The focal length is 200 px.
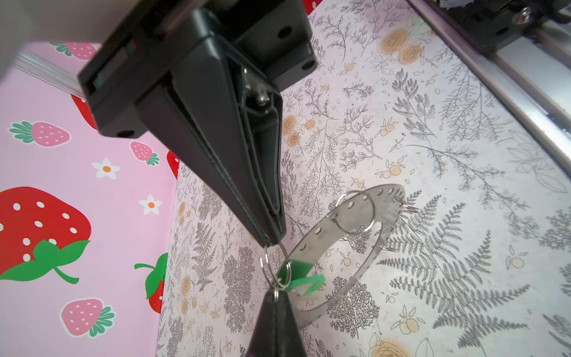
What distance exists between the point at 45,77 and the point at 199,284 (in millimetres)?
658

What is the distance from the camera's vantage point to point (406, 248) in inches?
8.54

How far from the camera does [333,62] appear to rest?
14.49 inches

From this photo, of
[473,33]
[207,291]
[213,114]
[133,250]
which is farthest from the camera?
[133,250]

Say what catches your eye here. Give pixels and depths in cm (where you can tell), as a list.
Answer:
- desk (432, 123): 23.5 cm
- oblong bright-green plastic key tag (298, 269)
- keyring (383, 210)

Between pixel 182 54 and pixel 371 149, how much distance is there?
0.262 meters

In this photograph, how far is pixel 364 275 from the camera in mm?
236

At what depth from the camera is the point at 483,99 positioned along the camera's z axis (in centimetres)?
21.2

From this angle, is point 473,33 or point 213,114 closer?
point 213,114

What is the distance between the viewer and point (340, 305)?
0.797 ft

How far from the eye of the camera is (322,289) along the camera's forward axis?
0.860 ft

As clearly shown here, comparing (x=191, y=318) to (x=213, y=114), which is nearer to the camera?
(x=213, y=114)

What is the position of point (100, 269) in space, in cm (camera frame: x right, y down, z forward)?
(-42.8, 18.4, 48.2)

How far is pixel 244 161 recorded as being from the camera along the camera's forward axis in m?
0.080

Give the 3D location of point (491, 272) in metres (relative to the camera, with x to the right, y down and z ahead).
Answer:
(0.187, 0.068, 0.173)

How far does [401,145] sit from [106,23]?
0.924ft

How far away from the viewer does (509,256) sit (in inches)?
6.67

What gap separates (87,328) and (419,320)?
2.032 ft
